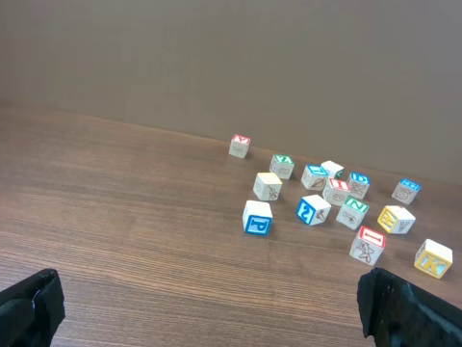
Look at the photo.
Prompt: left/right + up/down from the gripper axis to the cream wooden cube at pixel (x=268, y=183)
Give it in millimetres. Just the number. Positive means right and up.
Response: 73, -139

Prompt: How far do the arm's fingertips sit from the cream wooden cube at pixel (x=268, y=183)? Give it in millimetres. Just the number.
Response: 365

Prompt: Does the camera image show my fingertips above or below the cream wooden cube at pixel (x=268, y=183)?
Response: below

